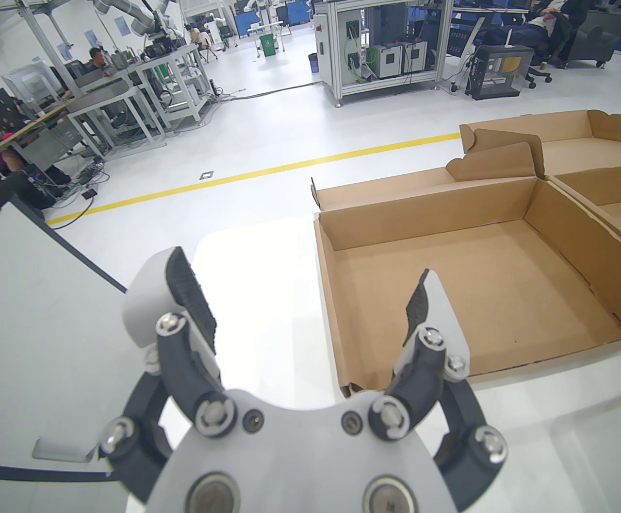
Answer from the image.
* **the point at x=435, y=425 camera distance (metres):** 0.21
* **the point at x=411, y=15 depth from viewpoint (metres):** 2.74
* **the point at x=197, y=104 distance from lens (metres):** 3.16
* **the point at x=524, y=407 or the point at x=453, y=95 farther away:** point at x=453, y=95
